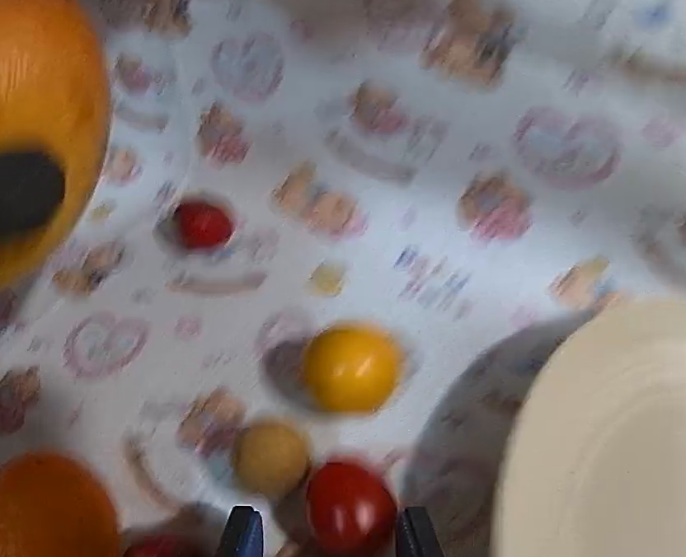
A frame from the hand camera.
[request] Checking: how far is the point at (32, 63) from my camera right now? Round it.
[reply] Roughly 8 cm.
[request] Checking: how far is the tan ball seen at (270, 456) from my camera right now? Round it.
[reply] Roughly 13 cm.
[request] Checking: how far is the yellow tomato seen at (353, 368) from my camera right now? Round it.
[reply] Roughly 14 cm.
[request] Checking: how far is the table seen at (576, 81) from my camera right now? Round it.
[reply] Roughly 14 cm.
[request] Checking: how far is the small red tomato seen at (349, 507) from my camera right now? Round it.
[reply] Roughly 11 cm.
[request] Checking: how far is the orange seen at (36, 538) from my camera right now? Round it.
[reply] Roughly 8 cm.
